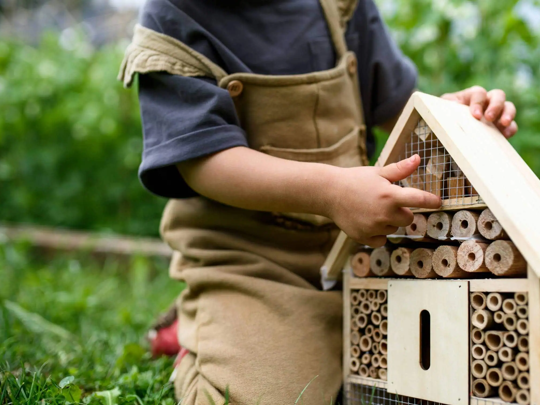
- longest extent of the bundle of bamboo tubes @ (x=500, y=346): 5 in.
